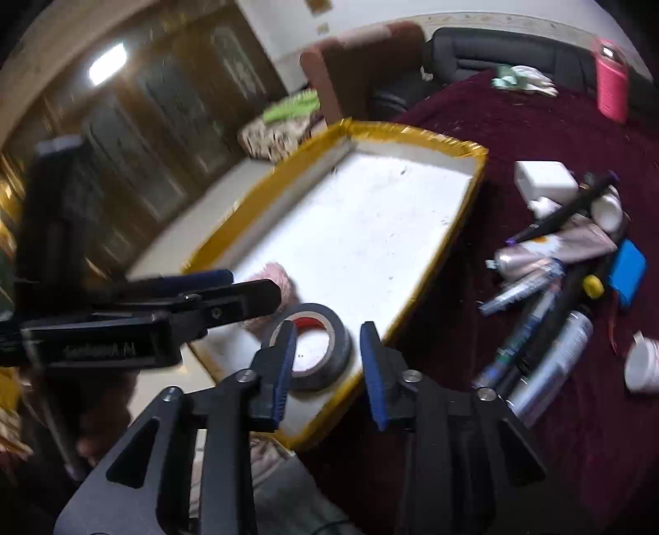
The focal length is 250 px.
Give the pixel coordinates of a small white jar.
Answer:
(643, 366)

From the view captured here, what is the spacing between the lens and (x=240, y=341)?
0.622 ft

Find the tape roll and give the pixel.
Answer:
(317, 350)

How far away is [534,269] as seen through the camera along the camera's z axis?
0.131 meters

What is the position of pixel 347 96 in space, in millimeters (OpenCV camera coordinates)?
(113, -916, 1129)

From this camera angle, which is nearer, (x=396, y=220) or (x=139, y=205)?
(x=396, y=220)

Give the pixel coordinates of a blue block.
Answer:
(626, 268)

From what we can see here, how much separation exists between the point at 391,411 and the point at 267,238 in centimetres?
22.4

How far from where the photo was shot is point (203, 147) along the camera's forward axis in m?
2.440

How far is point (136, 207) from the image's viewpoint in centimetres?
221.3

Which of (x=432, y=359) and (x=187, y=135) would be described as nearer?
(x=432, y=359)

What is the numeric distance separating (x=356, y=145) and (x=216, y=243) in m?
0.213

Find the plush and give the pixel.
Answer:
(286, 285)

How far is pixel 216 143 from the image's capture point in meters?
2.508

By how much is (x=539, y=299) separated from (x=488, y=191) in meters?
0.134

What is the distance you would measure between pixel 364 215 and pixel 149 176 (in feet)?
9.632

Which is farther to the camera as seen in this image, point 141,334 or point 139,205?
point 139,205

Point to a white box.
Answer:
[544, 179]

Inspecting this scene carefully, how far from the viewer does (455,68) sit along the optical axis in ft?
3.275

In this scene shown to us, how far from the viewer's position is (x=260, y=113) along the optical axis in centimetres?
266.5

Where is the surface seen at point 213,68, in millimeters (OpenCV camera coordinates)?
(-1289, -2286, 2015)

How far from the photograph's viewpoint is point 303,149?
267 millimetres
